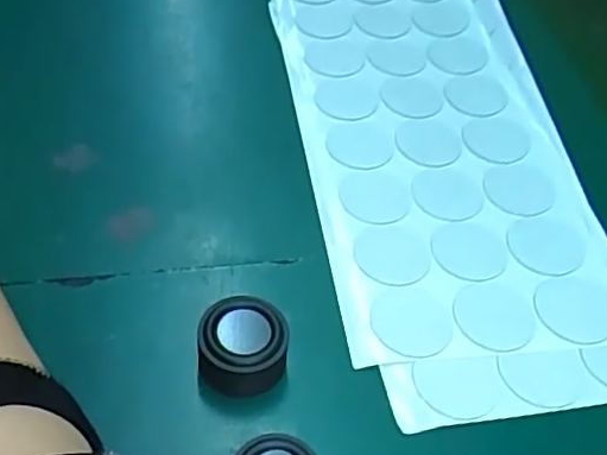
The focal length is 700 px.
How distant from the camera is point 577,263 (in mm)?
361

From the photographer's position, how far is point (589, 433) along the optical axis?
0.999 feet

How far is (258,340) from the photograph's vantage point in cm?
29.8

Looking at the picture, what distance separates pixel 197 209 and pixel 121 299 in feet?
0.22

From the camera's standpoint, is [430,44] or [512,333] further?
[430,44]

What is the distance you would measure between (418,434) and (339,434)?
0.03 m

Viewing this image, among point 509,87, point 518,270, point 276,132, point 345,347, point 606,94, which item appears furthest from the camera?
point 606,94

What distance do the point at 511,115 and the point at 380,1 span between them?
0.402ft

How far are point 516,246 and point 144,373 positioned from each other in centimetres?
19.8

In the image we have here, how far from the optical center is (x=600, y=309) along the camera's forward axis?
344 millimetres

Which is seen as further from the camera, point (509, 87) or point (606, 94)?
point (606, 94)

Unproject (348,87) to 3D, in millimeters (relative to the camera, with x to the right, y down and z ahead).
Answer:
(26, -83, 426)

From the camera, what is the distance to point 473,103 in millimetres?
432

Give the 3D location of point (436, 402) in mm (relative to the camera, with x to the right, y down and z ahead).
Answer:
(58, 77, 308)

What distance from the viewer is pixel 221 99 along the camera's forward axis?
42.1cm

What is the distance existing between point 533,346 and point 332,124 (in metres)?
0.17

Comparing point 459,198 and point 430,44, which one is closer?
point 459,198

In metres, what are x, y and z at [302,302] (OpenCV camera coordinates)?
(-0.001, 0.037, 0.341)

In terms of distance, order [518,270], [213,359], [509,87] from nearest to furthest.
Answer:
[213,359] < [518,270] < [509,87]

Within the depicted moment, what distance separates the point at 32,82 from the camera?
4.600ft

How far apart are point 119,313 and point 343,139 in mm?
160

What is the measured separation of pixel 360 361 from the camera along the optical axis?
12.42 inches

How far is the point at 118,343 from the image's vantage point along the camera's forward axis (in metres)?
0.31
